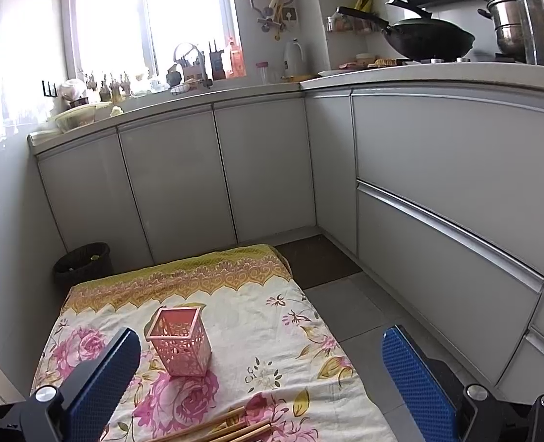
Input: the depth at the surface at [265, 11]?
[1] 1502 millimeters
[2] 2135 millimeters
[3] 1057 millimeters
Output: [1] 1502 millimeters
Input: Is the surface at [441, 55] nearer the camera than the surface at [145, 142], or is it the reverse?
[1] the surface at [441, 55]
[2] the surface at [145, 142]
Output: [1] the surface at [441, 55]
Input: Is it the case that the surface at [473, 108] lies farther from the camera than the surface at [84, 247]?
[1] No
[2] Yes
Output: [1] No
Input: Which one's nearer, the surface at [201, 439] or the surface at [257, 213]?
[1] the surface at [257, 213]
[2] the surface at [201, 439]
Output: [2] the surface at [201, 439]
Input: What's the distance between the surface at [473, 108] and the surface at [84, 247]?
[1] 1433 millimeters
[2] 2713 millimeters
Output: [1] 1433 millimeters
